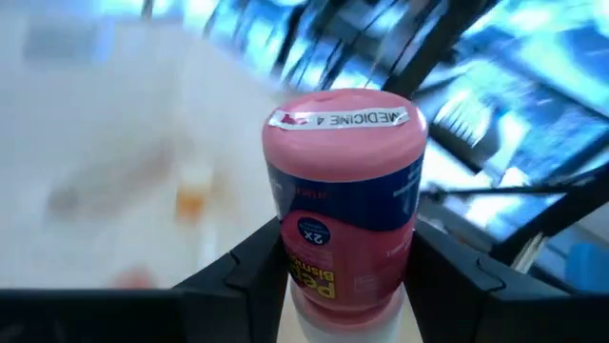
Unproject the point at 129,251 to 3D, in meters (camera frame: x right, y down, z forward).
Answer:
(-0.209, 0.091, 0.361)

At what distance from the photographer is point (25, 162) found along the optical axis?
0.376 meters

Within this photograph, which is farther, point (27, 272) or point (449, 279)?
point (27, 272)

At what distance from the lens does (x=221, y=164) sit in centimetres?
50.4

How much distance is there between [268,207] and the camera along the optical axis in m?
0.490

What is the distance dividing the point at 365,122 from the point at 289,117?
1.8cm

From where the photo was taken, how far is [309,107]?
3.07 inches

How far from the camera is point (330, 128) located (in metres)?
0.068

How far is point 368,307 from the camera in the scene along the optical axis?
8.6cm

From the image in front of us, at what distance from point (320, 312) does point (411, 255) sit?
0.103ft

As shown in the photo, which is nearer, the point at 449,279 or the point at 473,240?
the point at 449,279

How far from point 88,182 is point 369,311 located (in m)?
0.422

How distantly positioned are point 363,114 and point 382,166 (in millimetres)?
16

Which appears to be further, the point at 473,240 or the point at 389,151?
the point at 473,240

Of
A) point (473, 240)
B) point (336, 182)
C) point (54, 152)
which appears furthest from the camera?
point (473, 240)

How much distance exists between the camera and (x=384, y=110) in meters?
0.074

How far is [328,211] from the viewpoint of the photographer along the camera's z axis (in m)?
0.067

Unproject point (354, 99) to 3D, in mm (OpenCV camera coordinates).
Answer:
(12, -19, 80)

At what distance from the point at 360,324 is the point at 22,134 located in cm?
48.7

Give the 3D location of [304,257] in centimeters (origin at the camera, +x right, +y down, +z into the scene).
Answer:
(-0.1, 2.1, 7.8)

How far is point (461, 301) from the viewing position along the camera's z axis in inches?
2.56

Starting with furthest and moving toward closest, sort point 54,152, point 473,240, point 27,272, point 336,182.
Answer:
1. point 473,240
2. point 54,152
3. point 27,272
4. point 336,182

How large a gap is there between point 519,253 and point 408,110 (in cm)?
66.1
